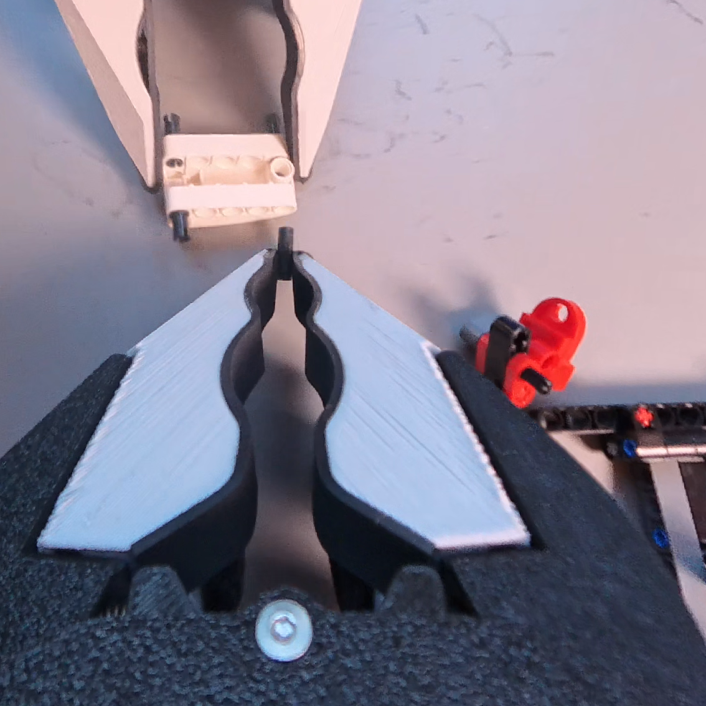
<question>How much distance separates the camera from point (x=238, y=5) (m)? Reply in plain English.</question>
<answer>I'd say 0.163 meters.</answer>
<question>How much distance separates the camera from point (x=324, y=396) (m)? Reply in plain English.</question>
<answer>Roughly 0.109 meters from the viewpoint.</answer>
<question>Say the depth of point (x=459, y=99). Report lengths in m. Reply in plain English.</question>
<answer>The camera is 0.172 meters from point (x=459, y=99).</answer>
